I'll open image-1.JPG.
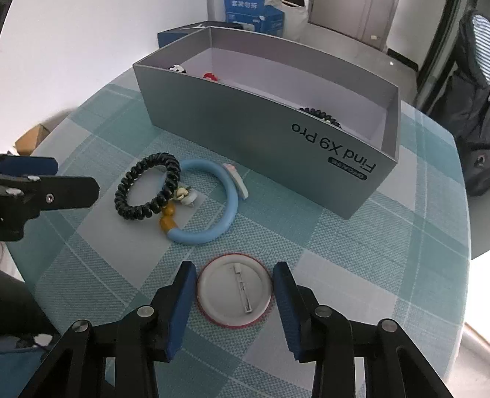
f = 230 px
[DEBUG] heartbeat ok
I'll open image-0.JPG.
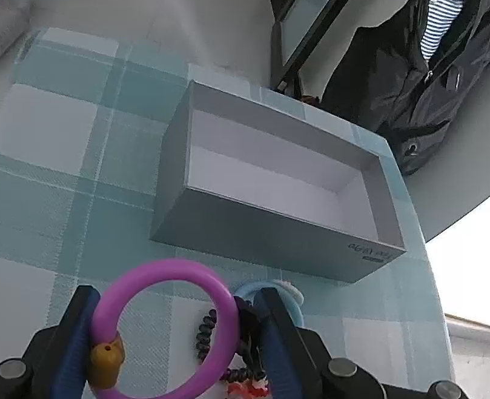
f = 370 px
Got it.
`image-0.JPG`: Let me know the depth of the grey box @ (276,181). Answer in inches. 12.7 in
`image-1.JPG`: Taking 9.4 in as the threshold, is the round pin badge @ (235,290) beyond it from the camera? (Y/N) N
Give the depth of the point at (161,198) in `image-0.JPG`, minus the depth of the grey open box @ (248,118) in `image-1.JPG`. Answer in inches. 4.4 in
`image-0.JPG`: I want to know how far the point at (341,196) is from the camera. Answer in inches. 13.8 in
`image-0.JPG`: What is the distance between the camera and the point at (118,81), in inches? 11.9 in
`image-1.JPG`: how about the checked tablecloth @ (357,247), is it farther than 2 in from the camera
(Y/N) Y
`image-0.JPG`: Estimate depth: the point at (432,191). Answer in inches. 23.7 in
